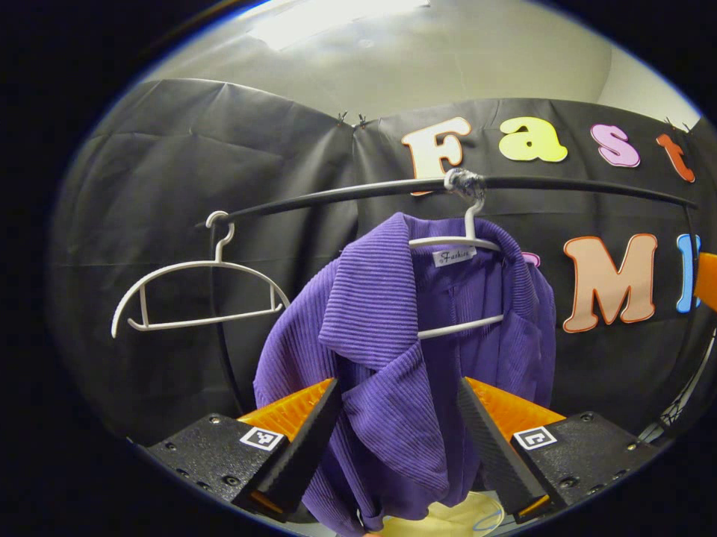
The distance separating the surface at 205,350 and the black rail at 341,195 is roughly fifty-five centimetres.
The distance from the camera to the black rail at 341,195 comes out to twenty-six centimetres.
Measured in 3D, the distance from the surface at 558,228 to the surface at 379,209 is sixty centimetres.
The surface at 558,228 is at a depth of forty-five centimetres.
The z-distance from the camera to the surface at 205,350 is forty-nine centimetres.
